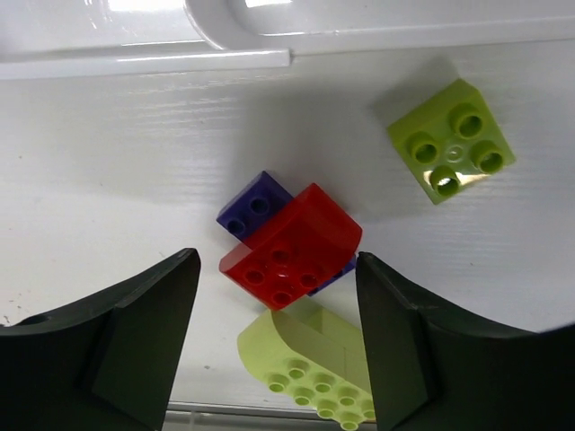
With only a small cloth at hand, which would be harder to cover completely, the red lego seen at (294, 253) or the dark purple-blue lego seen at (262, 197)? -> the red lego
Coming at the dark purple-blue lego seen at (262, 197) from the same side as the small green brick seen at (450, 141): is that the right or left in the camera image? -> right
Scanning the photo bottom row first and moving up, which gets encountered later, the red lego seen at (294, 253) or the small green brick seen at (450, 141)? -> the small green brick
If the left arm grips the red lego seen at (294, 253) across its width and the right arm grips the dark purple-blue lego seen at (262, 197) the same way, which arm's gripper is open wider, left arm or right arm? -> left arm
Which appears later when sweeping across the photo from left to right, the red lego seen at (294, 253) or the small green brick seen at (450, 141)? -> the small green brick
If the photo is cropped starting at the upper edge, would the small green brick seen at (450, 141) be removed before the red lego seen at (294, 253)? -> yes
